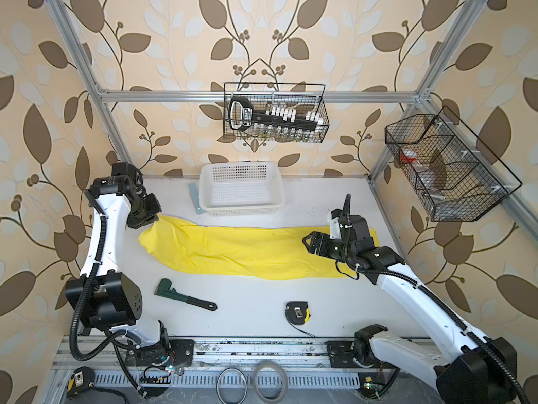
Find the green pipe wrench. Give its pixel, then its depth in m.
(165, 288), 0.867 m
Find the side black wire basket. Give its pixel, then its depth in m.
(439, 157), 0.817 m
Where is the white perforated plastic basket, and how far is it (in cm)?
(225, 188), 119.0 cm
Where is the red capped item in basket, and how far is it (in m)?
(408, 156), 0.826 m
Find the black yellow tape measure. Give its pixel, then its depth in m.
(298, 313), 0.804 m
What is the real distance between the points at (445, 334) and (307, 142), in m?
0.661
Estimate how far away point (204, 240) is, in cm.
98.8
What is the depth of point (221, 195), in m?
1.160
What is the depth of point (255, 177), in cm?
118.9
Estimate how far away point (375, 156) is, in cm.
117.4
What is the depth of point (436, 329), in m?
0.443
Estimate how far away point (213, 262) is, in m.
0.931
